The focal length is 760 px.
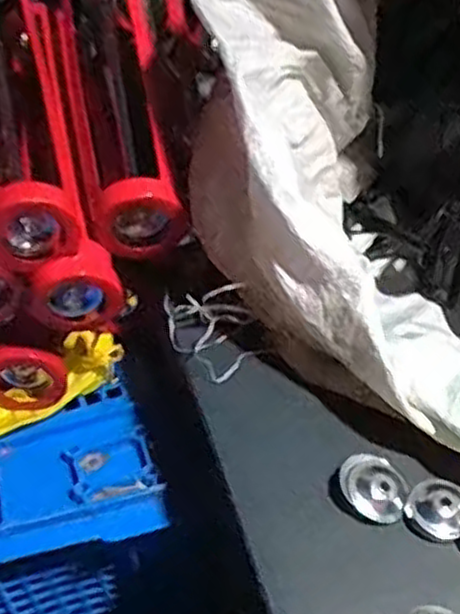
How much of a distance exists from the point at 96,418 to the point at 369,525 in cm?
22.7

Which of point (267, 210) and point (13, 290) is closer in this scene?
point (267, 210)

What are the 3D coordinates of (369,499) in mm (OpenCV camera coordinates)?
(71, 97, 372)

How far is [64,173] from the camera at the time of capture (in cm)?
47.1

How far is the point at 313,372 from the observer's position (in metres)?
0.441

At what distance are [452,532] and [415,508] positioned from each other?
0.071 ft

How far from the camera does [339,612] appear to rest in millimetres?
335

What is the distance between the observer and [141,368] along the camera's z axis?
1.933 ft

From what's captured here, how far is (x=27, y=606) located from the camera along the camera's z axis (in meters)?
0.499

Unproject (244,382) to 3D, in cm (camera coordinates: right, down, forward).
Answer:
(0.9, 4.4, 43.7)

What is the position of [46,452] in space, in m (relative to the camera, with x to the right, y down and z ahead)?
(-0.123, 0.099, 0.511)

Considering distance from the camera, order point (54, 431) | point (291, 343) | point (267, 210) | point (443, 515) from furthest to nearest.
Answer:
1. point (54, 431)
2. point (291, 343)
3. point (267, 210)
4. point (443, 515)

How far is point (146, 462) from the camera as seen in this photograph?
1.604 ft

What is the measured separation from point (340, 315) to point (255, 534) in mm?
121

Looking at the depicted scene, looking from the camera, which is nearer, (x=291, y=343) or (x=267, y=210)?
(x=267, y=210)

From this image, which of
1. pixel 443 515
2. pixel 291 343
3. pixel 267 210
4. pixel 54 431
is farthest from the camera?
pixel 54 431

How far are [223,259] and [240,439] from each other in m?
0.103

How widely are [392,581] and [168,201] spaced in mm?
254

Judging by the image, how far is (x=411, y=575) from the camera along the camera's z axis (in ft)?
1.119

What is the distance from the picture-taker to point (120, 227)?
46.4 cm

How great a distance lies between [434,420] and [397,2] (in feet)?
1.003

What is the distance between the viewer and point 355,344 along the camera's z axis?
39.5 cm

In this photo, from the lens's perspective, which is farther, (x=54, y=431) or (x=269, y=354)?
(x=54, y=431)
